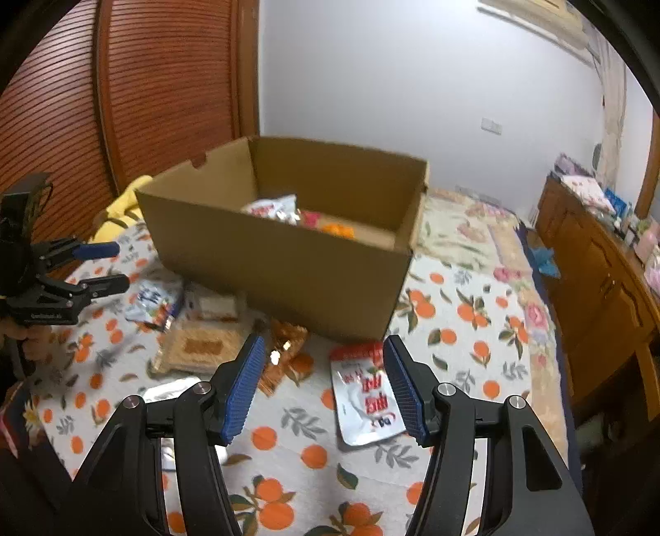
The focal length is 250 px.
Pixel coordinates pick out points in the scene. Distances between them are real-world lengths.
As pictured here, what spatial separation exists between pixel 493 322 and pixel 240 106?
4.421 feet

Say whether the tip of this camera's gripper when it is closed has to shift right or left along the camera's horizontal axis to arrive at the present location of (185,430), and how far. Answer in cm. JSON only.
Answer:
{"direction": "left", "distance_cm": 4.0}

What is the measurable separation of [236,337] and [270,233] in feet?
0.338

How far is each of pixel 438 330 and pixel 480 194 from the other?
78.65 inches

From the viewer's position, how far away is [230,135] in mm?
1084

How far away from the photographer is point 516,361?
0.677 feet

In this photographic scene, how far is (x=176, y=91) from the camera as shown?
26.87 inches

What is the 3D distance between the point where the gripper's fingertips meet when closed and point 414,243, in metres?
0.081

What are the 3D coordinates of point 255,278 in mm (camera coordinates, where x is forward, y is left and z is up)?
(219, 60, -5)

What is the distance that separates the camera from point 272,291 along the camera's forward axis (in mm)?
222

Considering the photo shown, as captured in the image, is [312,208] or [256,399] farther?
[312,208]

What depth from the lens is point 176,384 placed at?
0.617 ft

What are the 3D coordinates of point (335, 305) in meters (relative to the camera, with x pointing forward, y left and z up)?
(0.200, -0.010, -0.026)

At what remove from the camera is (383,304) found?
0.178 meters

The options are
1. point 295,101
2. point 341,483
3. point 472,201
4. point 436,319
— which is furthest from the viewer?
point 295,101

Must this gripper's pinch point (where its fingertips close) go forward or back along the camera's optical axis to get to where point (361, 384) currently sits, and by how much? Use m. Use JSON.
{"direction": "forward", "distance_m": 0.065}

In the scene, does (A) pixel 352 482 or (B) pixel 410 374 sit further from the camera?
(A) pixel 352 482

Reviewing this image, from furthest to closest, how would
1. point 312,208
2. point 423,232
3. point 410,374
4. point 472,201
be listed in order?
point 472,201, point 423,232, point 312,208, point 410,374

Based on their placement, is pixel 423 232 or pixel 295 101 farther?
pixel 295 101

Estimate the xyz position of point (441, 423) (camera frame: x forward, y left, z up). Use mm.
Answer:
(62, -36, -46)

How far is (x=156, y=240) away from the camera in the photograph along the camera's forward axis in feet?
0.875

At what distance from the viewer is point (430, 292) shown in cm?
29.0

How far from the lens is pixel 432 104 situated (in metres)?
1.427

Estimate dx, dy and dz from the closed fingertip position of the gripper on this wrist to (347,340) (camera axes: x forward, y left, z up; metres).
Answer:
(0.098, -0.021, -0.025)

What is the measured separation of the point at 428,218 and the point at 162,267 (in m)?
0.995

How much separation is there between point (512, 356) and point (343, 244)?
23.1 cm

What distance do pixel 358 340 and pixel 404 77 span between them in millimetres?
1952
